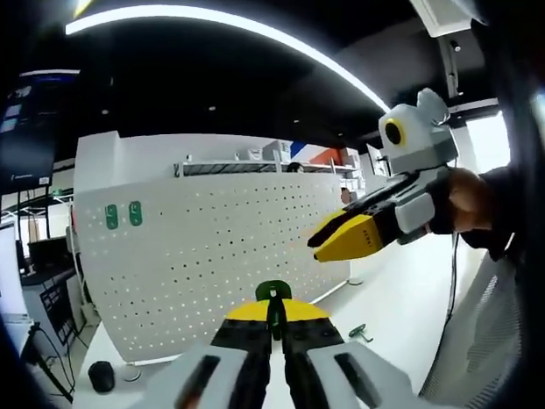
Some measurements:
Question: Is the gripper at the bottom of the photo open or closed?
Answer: It is closed, with its tips together around a small item.

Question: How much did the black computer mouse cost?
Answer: Can't tell from the photo

Question: Tell me the distance from the viewpoint to the white pegboard at 219,257. Give it in cm.
Answer: 34.7

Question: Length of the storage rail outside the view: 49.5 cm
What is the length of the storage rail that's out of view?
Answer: The storage rail is 49.5 cm long.

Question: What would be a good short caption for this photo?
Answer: Two yellow-tipped grippers at a white pegboard

